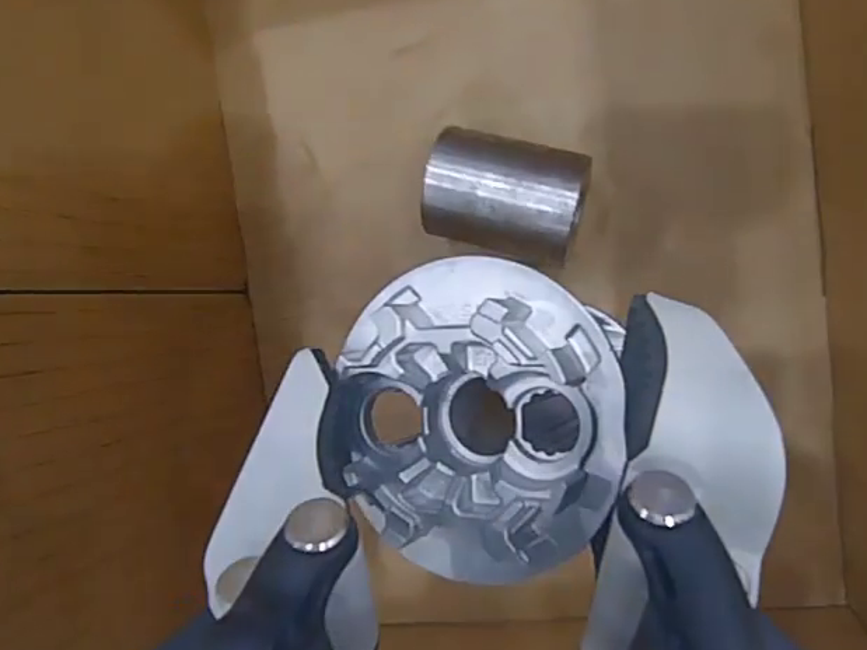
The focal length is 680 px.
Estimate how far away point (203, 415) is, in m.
0.228
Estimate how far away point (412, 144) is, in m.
0.253
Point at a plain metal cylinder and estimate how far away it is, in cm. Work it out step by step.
Position in the image: (506, 198)
Edge pixels: (424, 176), (582, 214)
Span in pixels = sqrt((582 - 424)**2 + (214 - 176)**2) = 163 px
Physical span ~ 5.1 cm
Distance = focal length * physical span / span in pixels = 680 * 5.1 / 163 = 21.3 cm
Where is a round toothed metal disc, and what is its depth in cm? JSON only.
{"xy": [471, 437], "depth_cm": 12.2}
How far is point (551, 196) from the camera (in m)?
0.209
